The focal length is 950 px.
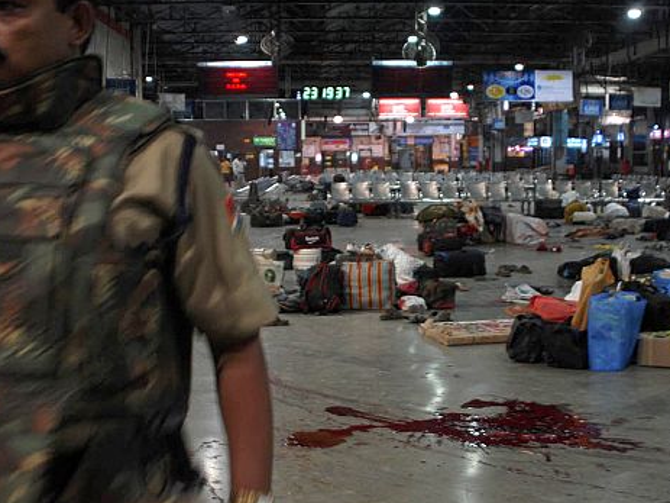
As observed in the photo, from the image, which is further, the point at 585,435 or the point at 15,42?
the point at 585,435

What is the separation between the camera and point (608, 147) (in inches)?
2465

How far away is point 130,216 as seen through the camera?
138cm

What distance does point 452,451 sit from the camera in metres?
5.22

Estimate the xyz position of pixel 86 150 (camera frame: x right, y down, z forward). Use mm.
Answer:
(-366, -149, 1405)

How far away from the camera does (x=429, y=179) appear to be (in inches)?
1277

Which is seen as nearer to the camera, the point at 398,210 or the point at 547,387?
the point at 547,387

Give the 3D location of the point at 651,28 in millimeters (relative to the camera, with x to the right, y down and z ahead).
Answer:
(13178, -9264, 39208)

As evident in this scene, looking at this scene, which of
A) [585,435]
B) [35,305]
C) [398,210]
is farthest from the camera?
[398,210]

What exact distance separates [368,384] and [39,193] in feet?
18.6

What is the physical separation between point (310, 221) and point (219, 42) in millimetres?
27555

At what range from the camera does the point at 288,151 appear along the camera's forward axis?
172 feet

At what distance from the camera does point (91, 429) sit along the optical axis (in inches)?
53.6

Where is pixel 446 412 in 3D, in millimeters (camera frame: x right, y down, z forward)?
(720, 1038, 6090)

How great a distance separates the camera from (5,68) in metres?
1.47

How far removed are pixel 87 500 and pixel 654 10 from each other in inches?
1469

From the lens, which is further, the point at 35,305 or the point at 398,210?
the point at 398,210

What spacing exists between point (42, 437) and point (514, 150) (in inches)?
2566

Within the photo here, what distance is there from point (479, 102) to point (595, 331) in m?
57.6

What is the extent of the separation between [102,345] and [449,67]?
32.0m

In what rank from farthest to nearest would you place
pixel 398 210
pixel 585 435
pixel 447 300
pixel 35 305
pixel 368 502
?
1. pixel 398 210
2. pixel 447 300
3. pixel 585 435
4. pixel 368 502
5. pixel 35 305

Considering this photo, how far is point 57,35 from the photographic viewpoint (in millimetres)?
1512

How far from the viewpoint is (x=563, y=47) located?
151 feet
